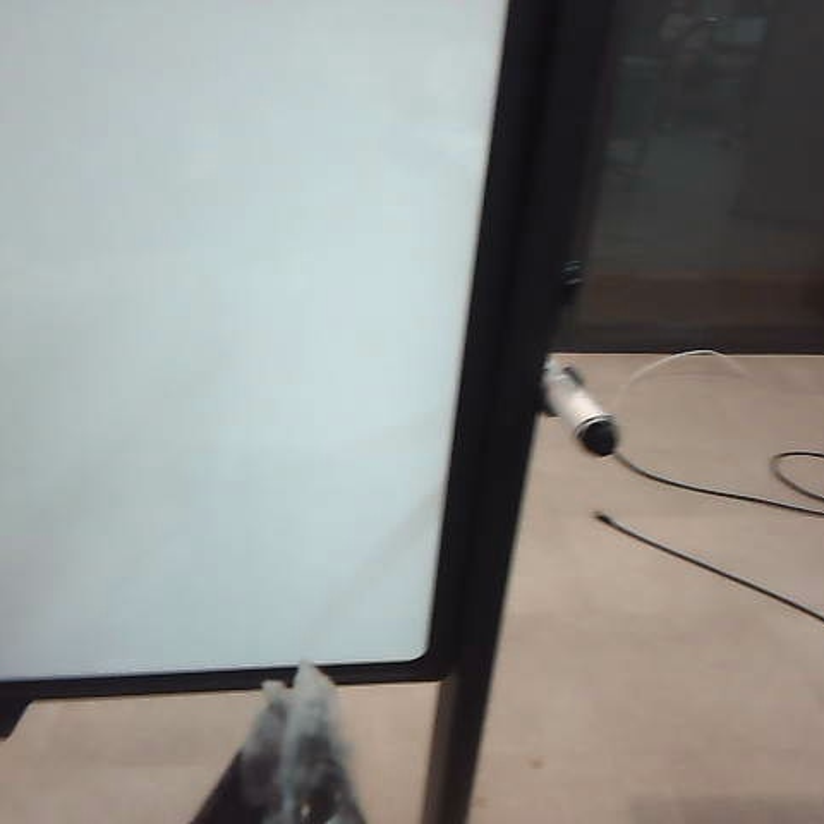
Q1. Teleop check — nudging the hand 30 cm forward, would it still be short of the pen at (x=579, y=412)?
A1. no

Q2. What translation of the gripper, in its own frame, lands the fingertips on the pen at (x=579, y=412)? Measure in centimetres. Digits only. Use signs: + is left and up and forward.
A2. (-9.2, -8.7, 21.2)

